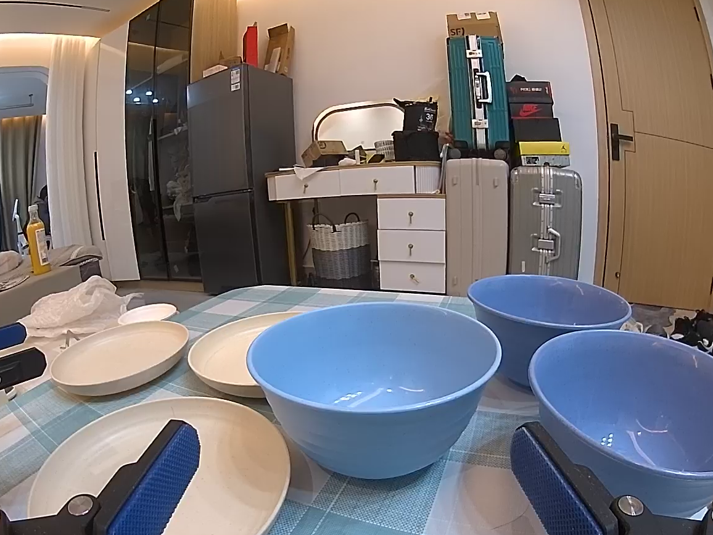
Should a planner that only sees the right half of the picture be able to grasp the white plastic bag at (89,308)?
no

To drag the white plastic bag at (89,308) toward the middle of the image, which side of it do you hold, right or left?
right

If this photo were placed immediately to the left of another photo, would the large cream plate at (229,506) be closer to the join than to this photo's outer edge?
no

